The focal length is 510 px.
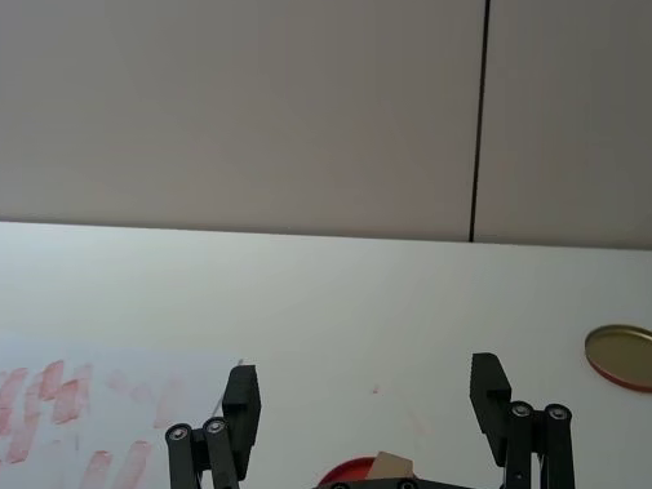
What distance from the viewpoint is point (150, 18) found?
0.468m

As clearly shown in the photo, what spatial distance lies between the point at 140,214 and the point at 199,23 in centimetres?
22.5

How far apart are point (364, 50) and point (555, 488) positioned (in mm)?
391

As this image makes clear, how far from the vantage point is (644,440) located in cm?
29.2

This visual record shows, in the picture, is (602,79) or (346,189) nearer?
(602,79)

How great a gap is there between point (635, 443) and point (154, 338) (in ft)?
1.130

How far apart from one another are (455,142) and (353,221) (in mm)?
131

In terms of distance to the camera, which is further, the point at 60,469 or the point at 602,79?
the point at 602,79

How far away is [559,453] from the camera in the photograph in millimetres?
135

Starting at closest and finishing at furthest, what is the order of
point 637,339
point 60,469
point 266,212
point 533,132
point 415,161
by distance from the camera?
point 60,469 → point 637,339 → point 533,132 → point 415,161 → point 266,212

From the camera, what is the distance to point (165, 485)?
296 millimetres

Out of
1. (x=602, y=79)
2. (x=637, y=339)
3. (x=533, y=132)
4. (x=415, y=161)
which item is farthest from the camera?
(x=415, y=161)

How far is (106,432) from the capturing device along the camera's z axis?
1.088 ft

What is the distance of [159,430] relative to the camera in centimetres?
33.1

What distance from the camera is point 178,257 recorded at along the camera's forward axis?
51.3 cm

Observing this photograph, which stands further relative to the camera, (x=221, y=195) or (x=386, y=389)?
(x=221, y=195)

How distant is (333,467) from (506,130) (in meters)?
0.318

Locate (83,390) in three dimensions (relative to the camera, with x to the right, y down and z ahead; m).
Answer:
(-0.172, 0.103, 0.366)

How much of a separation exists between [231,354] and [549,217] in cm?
31.8

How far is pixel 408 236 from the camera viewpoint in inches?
20.48

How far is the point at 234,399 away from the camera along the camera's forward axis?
0.157 meters

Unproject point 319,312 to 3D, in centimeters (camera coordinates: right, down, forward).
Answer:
(-0.5, 5.7, 42.3)

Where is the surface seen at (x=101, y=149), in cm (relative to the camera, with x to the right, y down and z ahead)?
(-23.8, -10.2, 54.9)
